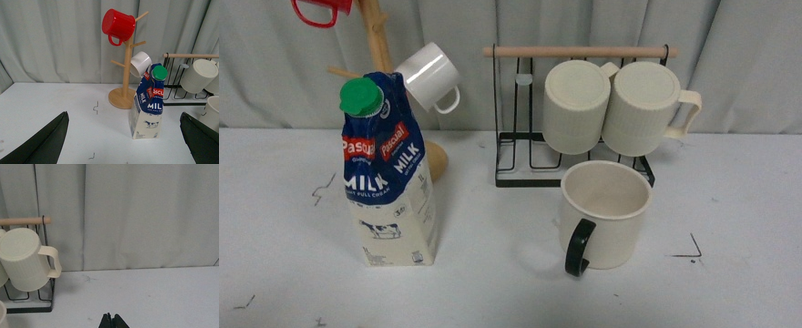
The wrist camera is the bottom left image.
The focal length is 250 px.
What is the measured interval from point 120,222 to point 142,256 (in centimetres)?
11.8

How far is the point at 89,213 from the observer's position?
0.530 m

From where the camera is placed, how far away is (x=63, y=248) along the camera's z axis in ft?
1.889

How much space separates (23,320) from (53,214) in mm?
227

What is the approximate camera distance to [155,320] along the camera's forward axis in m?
0.481

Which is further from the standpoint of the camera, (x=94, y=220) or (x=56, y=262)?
(x=94, y=220)

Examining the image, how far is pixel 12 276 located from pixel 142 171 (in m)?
0.320

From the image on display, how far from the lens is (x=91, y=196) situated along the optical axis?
1.672 ft

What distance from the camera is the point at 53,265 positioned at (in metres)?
0.538

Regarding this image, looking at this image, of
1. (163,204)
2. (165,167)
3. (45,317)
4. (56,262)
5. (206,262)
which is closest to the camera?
(56,262)

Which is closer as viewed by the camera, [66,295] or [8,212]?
[8,212]

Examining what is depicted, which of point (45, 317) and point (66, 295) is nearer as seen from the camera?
point (45, 317)

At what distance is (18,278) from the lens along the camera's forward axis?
0.421 metres

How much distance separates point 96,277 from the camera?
60.5 centimetres

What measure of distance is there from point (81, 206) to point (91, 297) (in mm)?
196

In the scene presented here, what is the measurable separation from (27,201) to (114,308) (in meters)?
0.283

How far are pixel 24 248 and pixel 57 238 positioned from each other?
16.4 cm

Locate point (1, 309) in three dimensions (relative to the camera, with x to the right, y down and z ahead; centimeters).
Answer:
(-16.7, 9.8, 36.3)

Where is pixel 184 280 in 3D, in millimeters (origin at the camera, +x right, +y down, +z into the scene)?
(177, 83, 610)

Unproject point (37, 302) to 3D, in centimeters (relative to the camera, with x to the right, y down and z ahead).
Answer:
(-15.2, 11.9, 50.4)

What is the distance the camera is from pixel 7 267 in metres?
0.400

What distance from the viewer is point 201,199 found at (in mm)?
554

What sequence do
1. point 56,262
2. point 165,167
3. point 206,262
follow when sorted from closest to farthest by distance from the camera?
point 56,262
point 165,167
point 206,262
